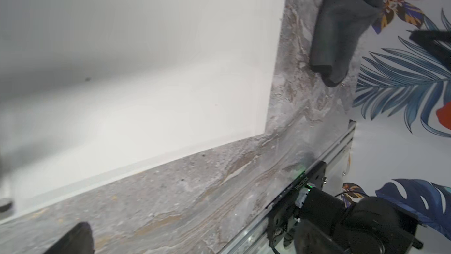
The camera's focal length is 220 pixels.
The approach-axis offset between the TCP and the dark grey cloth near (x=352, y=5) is 26.3 cm.
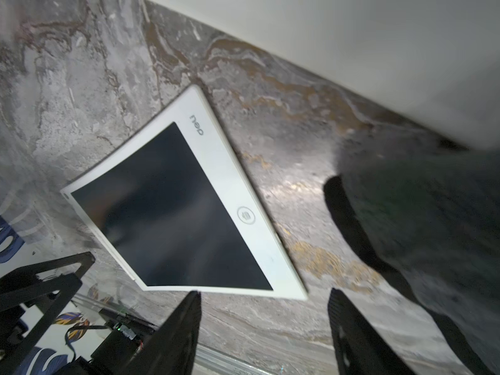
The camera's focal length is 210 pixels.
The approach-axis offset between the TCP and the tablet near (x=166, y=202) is 8.8 cm.
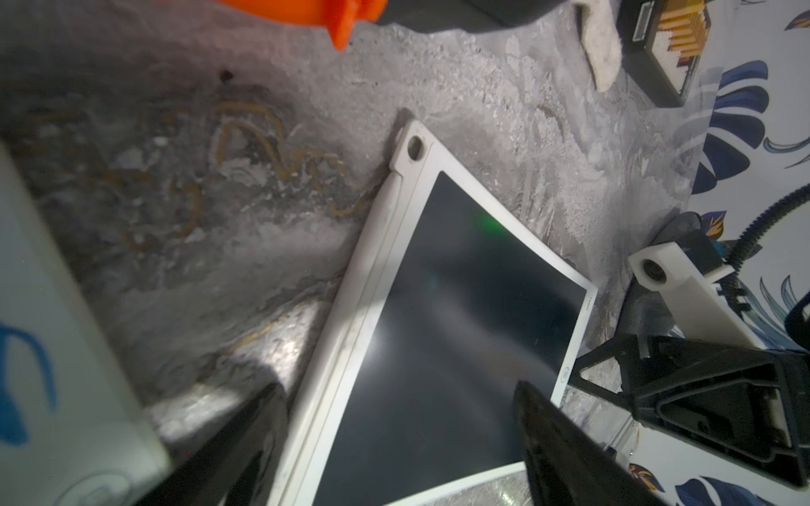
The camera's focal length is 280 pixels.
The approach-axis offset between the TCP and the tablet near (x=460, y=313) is 4.2 cm.
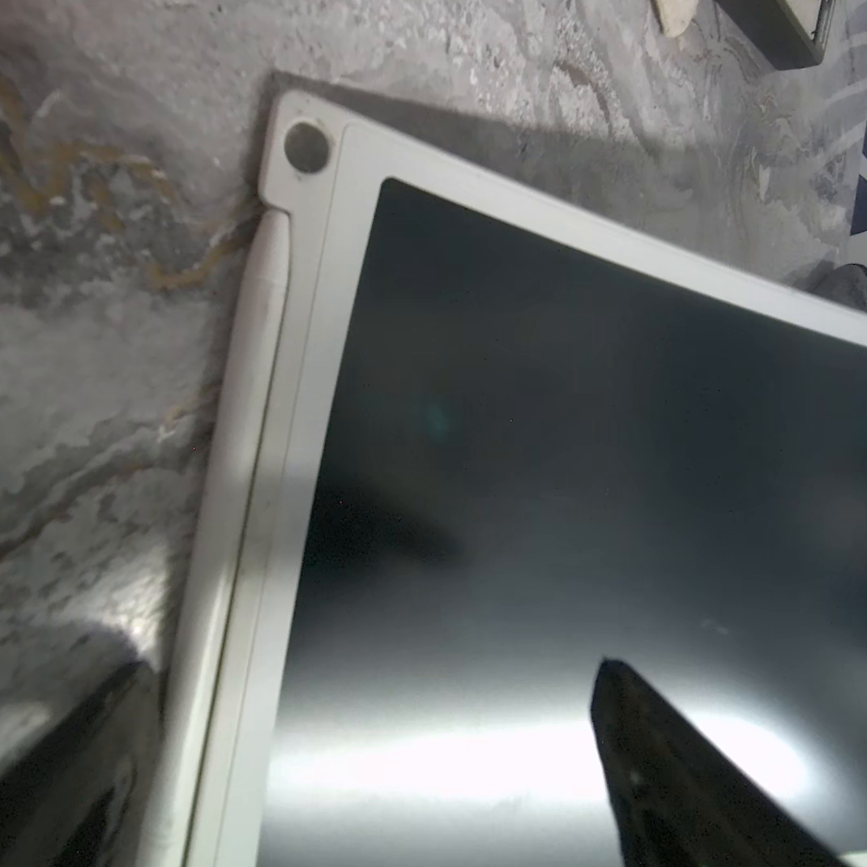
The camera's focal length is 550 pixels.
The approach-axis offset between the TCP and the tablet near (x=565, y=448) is 4.3 cm.
